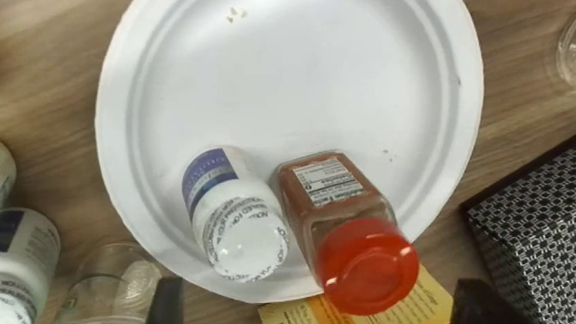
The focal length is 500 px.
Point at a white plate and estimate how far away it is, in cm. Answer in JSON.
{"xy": [288, 67], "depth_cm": 28.3}
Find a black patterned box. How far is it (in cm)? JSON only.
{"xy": [566, 220], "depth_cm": 28.6}
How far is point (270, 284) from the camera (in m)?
0.326
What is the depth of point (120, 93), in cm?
25.7
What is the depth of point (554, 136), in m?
0.330
